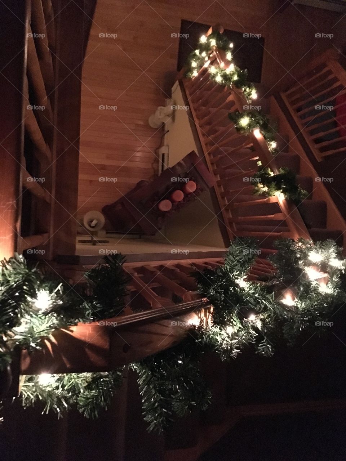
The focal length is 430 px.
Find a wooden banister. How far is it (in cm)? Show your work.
Pixel: (242, 144)
Opposite edges: (205, 70), (273, 236)
Span in pixels = sqrt((273 - 205)**2 + (236 - 70)**2) = 179 px
Physical span ~ 176.4 cm
Depth = focal length * physical span / span in pixels = 430 * 176.4 / 179 = 423.8 cm
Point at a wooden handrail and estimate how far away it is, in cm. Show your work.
Pixel: (260, 153)
Opposite edges: (209, 31), (294, 238)
Span in pixels = sqrt((294 - 209)**2 + (238 - 31)**2) = 224 px
Physical span ~ 183.1 cm
Depth = focal length * physical span / span in pixels = 430 * 183.1 / 224 = 351.5 cm
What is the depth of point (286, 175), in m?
3.211
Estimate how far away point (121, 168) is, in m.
5.236
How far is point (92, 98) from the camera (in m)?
5.136
